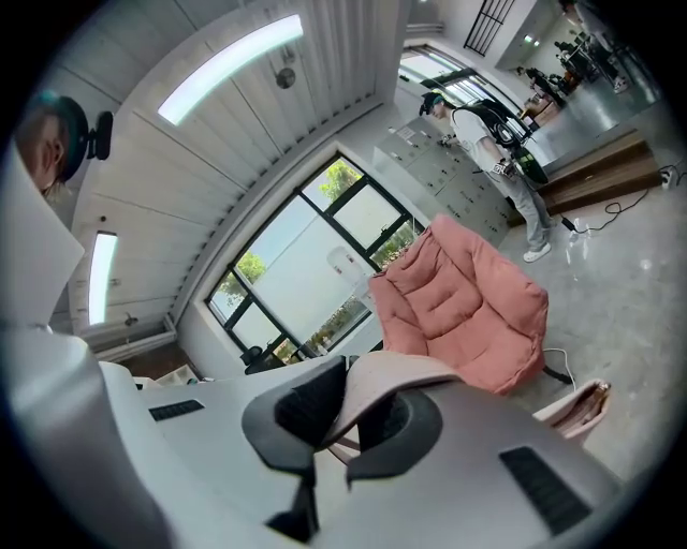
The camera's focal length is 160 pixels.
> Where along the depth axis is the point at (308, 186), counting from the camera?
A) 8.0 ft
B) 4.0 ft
A) 8.0 ft
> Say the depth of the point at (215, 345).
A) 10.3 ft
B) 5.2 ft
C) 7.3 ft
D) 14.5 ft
C) 7.3 ft
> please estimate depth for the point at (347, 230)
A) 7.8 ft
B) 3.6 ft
A) 7.8 ft
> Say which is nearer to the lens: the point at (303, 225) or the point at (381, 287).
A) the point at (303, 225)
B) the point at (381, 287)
B) the point at (381, 287)
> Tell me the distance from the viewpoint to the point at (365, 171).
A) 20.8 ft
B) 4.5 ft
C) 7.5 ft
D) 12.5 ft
C) 7.5 ft
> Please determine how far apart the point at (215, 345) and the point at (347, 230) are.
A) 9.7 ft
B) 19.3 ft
A) 9.7 ft
